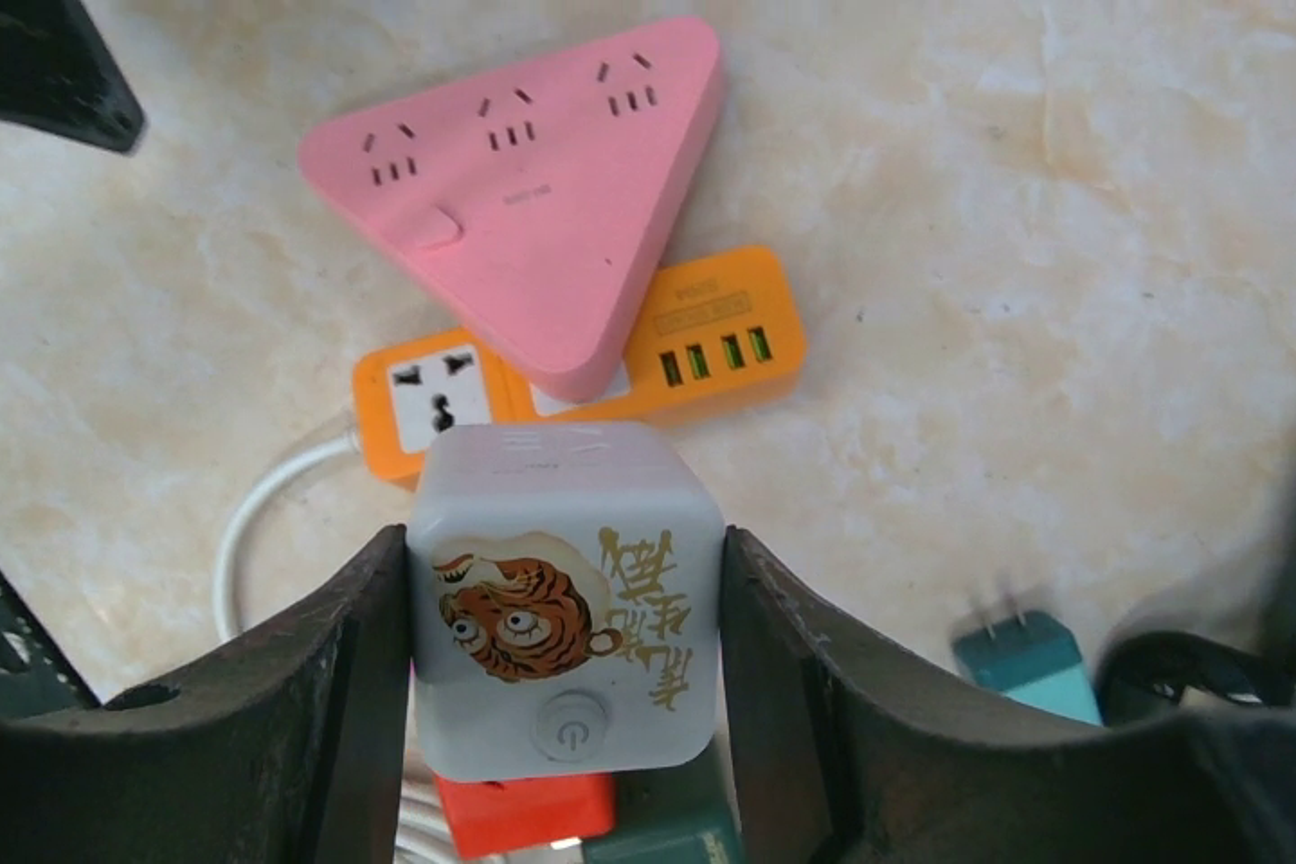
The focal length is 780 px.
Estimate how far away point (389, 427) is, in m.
0.277
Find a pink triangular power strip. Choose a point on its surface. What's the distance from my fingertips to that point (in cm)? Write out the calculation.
Where the fingertips would meet: pixel (577, 545), depth ≈ 14.9 cm
Pink triangular power strip: pixel (510, 175), depth ≈ 26.2 cm
Ahead = object depth − fingertip depth = 26.2 − 14.9 = 11.3 cm
Right of the fingertips ≈ -2.6 cm
Down from the fingertips ≈ -10.9 cm
Total distance = √(ahead² + right² + down²) = √(11.3² + (-2.6)² + (-10.9)²) = 15.9 cm
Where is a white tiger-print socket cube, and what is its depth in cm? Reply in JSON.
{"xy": [567, 522], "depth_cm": 13.0}
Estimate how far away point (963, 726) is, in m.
0.063
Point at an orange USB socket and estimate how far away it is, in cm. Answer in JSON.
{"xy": [717, 341], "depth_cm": 27.3}
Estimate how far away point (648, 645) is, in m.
0.138
